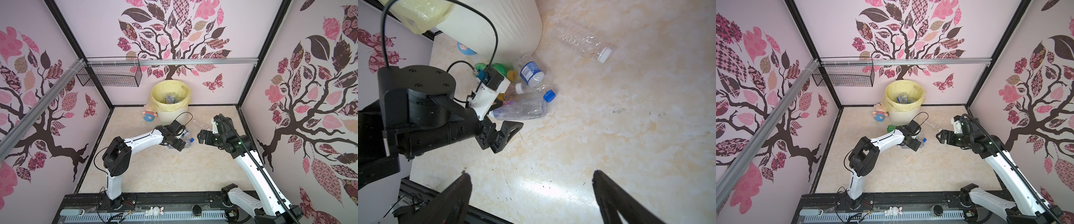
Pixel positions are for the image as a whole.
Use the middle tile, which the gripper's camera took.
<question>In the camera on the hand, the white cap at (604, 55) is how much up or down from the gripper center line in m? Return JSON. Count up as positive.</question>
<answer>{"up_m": 0.056}</answer>
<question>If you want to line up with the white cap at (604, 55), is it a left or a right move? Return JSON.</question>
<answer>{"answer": "right"}</answer>
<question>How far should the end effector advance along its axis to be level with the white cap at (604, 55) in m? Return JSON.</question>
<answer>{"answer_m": 0.250}</answer>
